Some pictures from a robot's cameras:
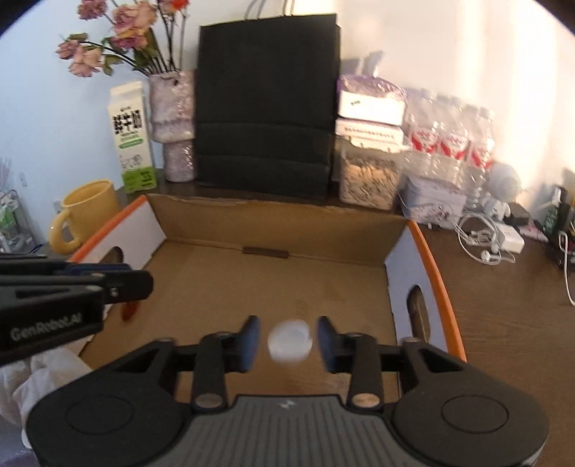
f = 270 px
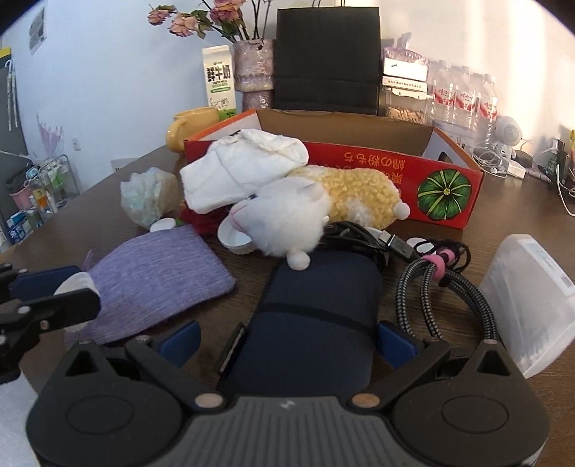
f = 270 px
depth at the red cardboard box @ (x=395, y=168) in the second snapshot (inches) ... 9
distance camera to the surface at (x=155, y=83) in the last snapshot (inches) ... 30
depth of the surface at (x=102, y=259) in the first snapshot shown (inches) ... 9
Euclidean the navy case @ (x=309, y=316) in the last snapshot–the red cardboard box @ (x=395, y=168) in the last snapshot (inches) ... 7
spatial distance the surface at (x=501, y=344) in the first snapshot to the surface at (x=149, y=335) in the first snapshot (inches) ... 15
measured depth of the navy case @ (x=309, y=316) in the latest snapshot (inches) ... 5
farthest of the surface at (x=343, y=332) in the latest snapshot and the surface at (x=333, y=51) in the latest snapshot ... surface at (x=333, y=51) in the latest snapshot
